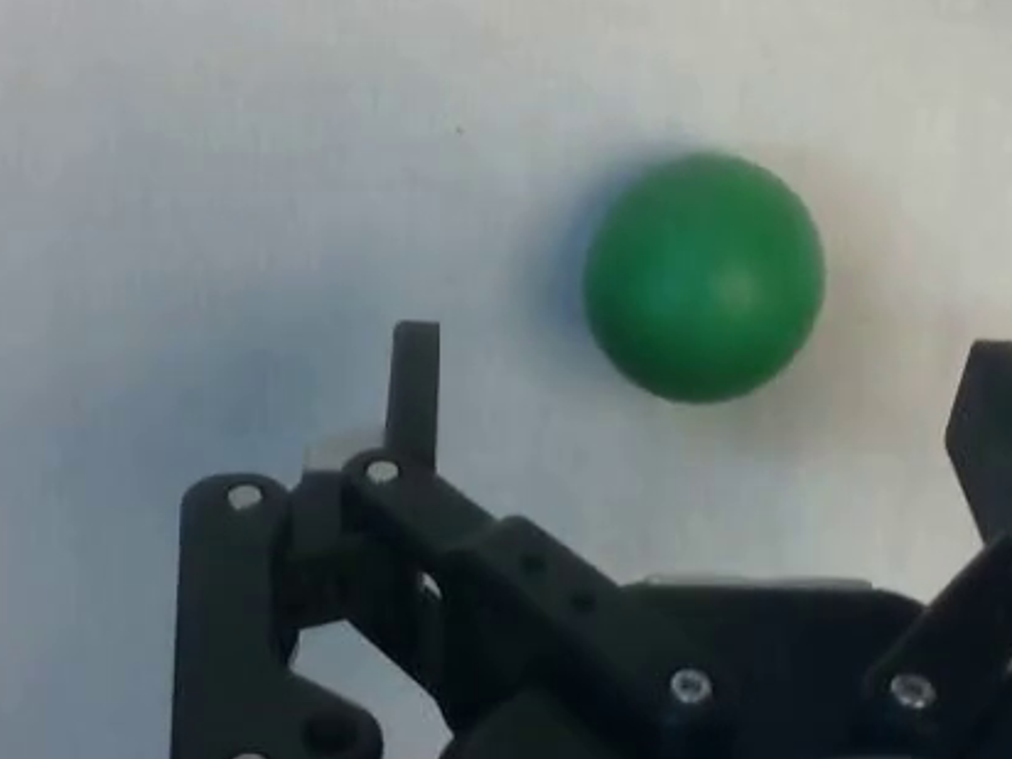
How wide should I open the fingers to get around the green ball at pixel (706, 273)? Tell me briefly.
The width of the green ball at pixel (706, 273) is 4.2 centimetres.
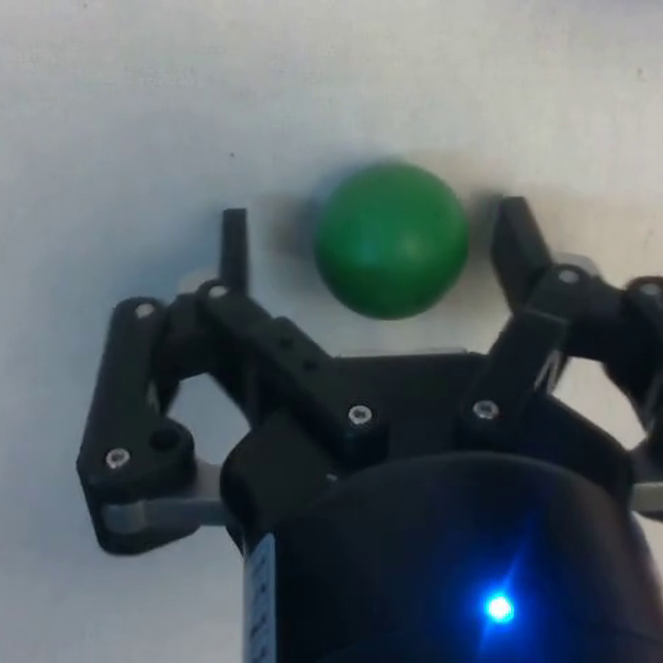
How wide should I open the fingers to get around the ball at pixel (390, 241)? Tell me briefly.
The width of the ball at pixel (390, 241) is 4.3 centimetres.
